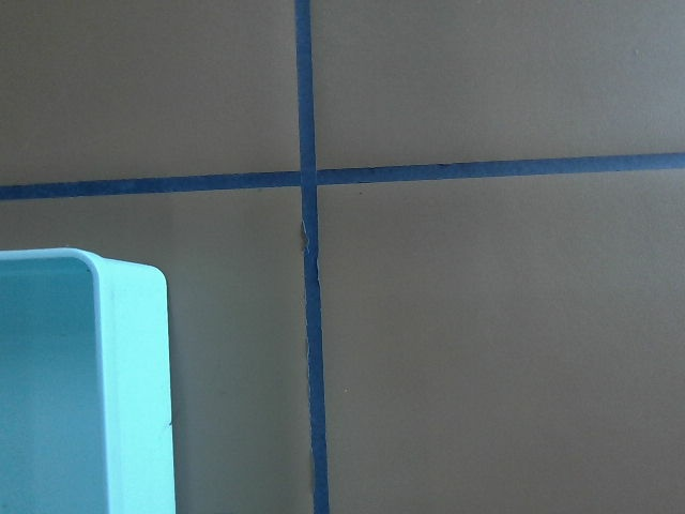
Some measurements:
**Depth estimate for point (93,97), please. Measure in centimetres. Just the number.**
33.0

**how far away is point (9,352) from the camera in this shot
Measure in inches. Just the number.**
12.8

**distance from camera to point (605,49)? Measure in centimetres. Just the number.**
32.5

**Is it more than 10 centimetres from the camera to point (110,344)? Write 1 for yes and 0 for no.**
1

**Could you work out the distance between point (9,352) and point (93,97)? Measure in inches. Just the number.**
7.0

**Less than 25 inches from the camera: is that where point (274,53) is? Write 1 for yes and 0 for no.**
1

